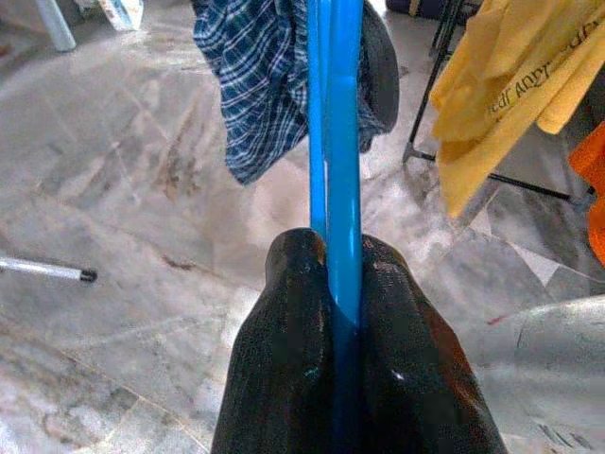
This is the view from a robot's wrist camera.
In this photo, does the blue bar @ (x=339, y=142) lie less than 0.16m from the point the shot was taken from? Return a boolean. True
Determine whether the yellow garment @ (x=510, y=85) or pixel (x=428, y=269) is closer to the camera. yellow garment @ (x=510, y=85)
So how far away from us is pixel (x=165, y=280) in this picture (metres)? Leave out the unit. 0.893
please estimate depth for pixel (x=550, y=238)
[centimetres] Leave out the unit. 108.6
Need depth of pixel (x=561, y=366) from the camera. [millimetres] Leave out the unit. 258
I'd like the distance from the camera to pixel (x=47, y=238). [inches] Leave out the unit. 36.9
